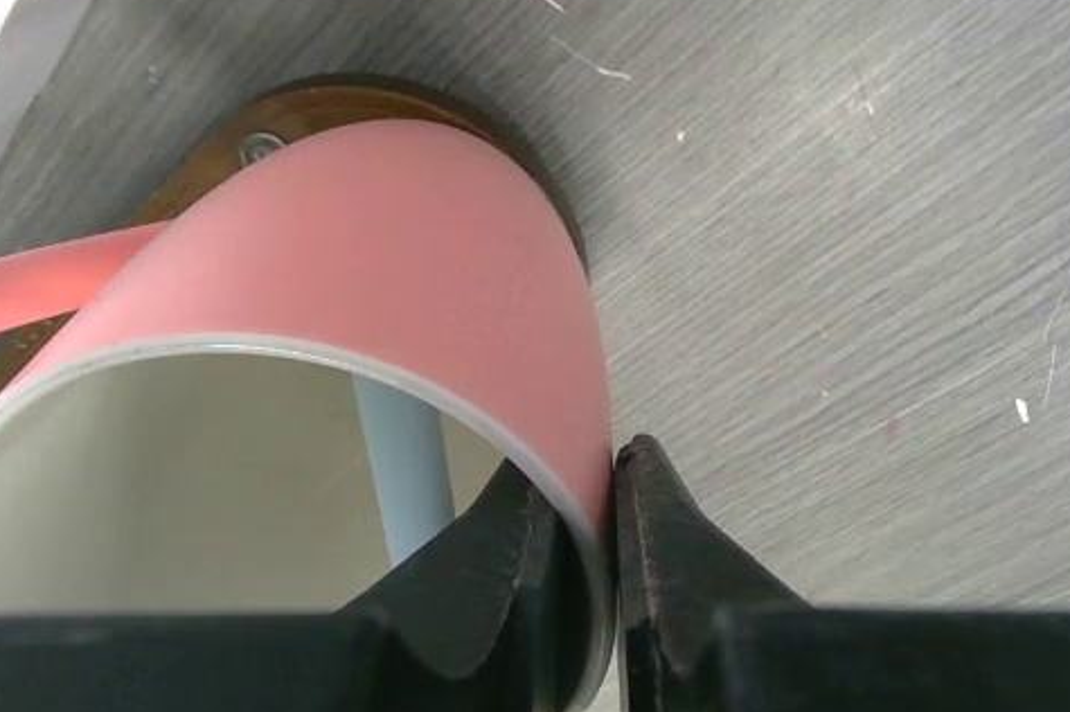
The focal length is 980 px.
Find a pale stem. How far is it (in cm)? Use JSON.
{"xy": [402, 463], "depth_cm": 14.9}
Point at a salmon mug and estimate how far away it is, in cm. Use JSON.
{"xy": [384, 260], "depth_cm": 11.3}
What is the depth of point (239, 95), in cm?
23.8
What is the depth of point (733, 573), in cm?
9.0
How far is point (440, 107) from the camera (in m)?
0.219
